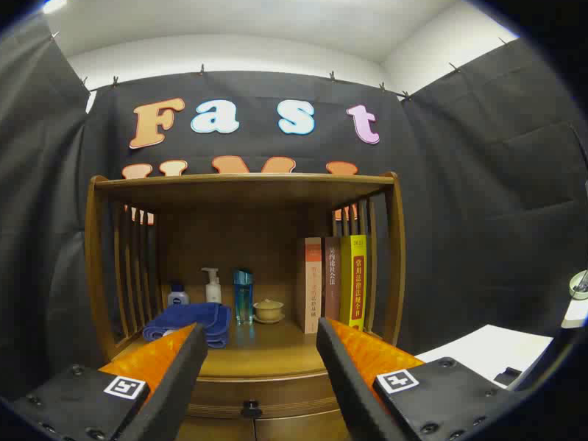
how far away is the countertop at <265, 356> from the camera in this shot 0.439 m
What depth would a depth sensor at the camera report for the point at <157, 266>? 0.656 m
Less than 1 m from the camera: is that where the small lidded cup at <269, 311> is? Yes
